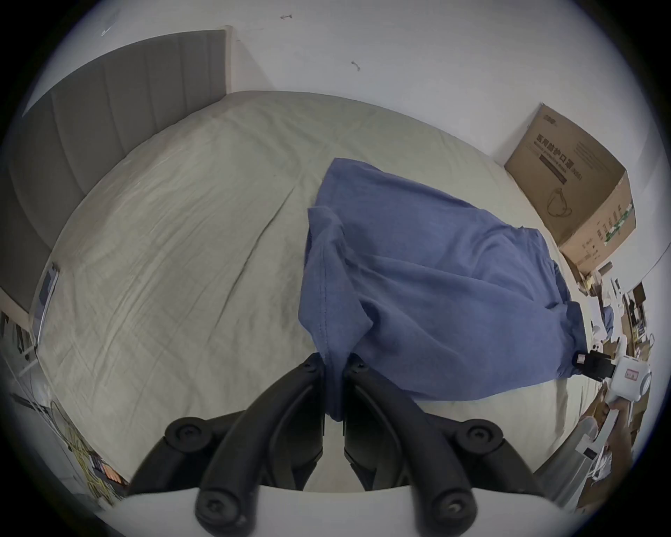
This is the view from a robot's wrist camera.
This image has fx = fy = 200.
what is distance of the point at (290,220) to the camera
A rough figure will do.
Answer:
22 cm
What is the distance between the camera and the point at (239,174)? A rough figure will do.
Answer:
26 cm
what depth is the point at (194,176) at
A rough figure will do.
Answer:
24 cm
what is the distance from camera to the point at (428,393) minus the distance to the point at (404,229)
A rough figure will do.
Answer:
-10 cm
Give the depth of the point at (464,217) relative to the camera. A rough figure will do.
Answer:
29 cm
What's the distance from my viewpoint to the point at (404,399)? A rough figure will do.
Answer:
6 cm
